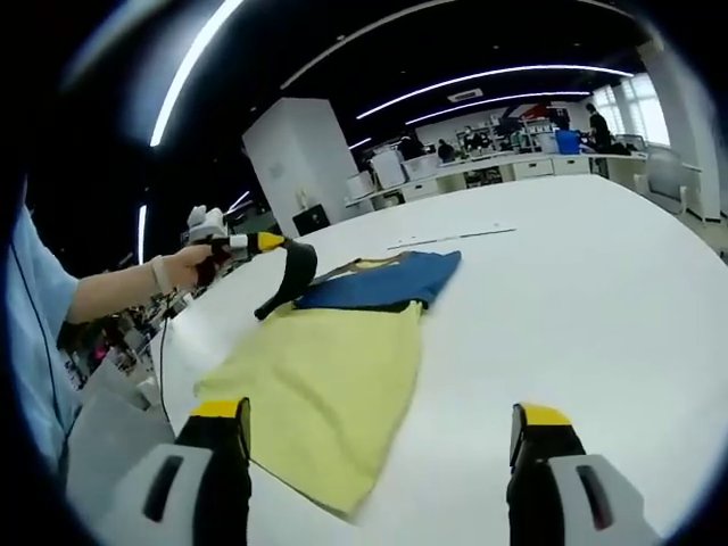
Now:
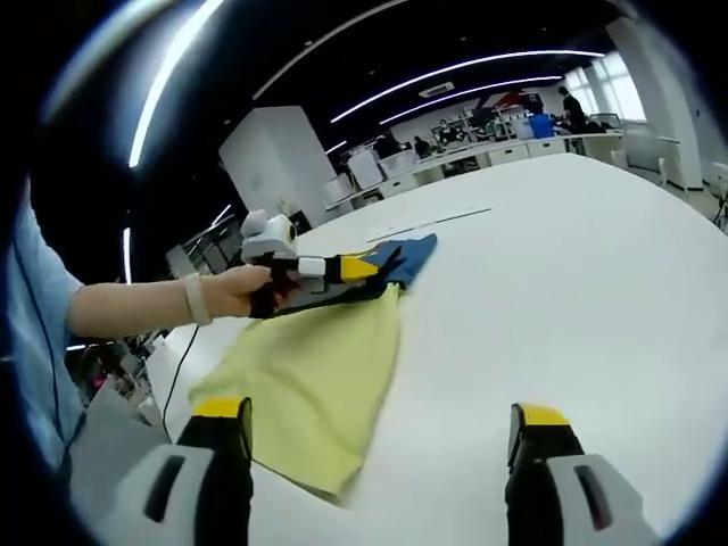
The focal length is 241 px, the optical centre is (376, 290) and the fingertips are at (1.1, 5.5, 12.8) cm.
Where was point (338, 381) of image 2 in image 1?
[353, 396]
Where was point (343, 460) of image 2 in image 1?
[356, 480]
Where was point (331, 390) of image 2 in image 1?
[345, 405]
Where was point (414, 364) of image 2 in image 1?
[433, 389]
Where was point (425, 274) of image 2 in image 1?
[448, 294]
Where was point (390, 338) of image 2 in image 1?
[410, 360]
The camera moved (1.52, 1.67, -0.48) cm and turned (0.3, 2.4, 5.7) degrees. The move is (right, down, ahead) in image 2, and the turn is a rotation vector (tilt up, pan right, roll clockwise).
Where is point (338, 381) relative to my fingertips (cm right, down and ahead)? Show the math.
Same point in image 1: (353, 396)
Lens distortion: too large to triangulate
Depth: about 20.1 cm
Right of the camera: about -3.4 cm
Down from the camera: about 8.1 cm
Offset = (right, down, depth) - fingertips = (-3.4, 8.1, 20.1) - (1.1, 5.5, 12.8) = (-4.5, 2.6, 7.3) cm
Would closing now pinch that exact spot? no
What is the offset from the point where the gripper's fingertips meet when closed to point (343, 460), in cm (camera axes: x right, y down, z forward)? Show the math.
Same point in image 1: (356, 480)
Lens distortion: too large to triangulate
Depth: about 13.1 cm
Right of the camera: about -2.2 cm
Down from the camera: about 11.4 cm
Offset = (right, down, depth) - fingertips = (-2.2, 11.4, 13.1) - (1.1, 5.5, 12.8) = (-3.3, 5.9, 0.3) cm
Would closing now pinch that exact spot? no
